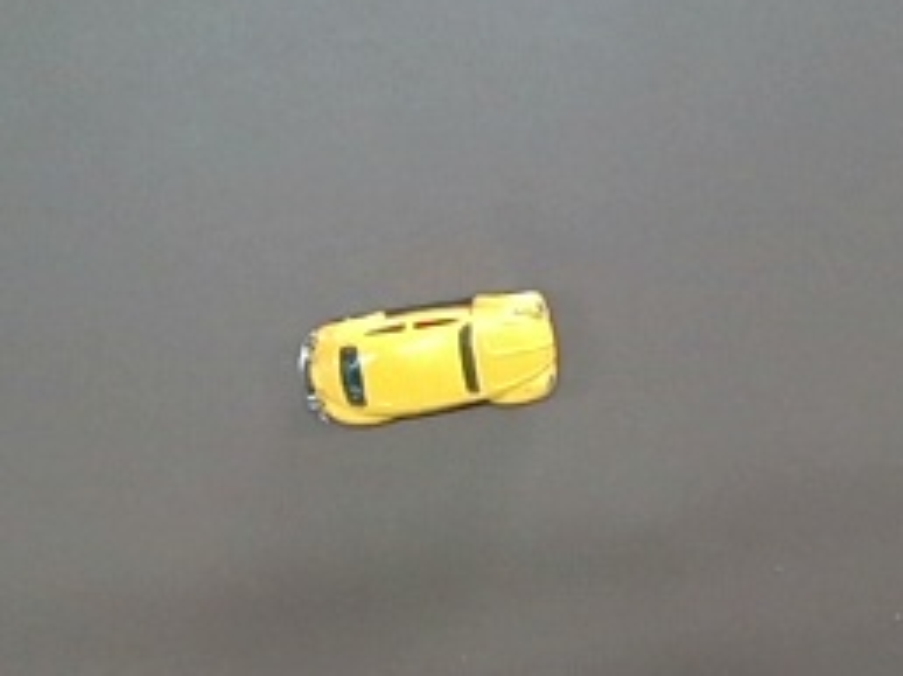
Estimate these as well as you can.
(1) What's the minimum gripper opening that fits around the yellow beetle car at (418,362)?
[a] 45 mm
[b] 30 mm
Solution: [a]
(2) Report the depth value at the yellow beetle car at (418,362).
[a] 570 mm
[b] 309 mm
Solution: [a]
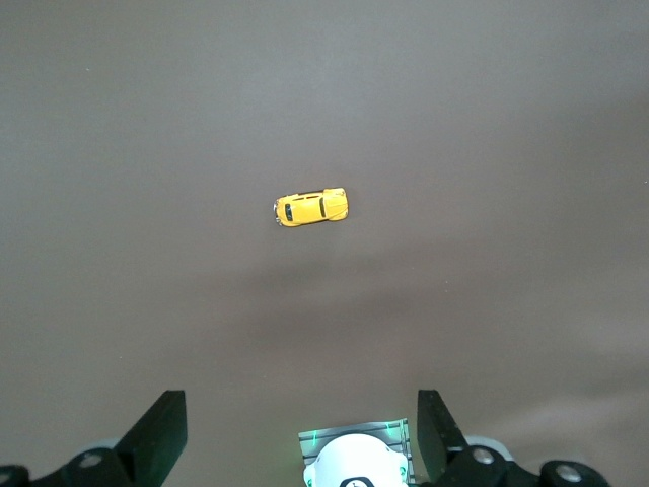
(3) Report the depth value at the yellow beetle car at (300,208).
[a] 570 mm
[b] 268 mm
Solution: [a]
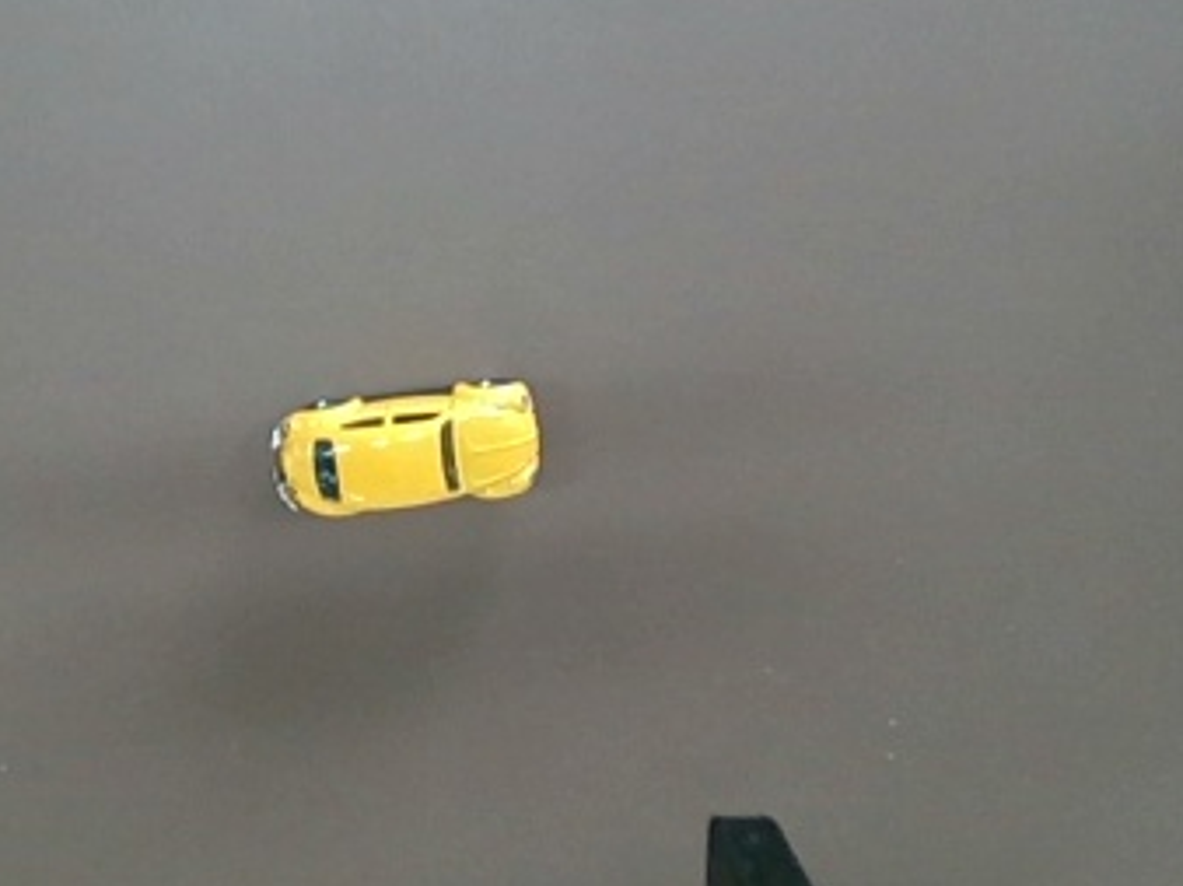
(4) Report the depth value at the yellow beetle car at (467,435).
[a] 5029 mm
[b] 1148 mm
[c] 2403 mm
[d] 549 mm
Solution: [d]
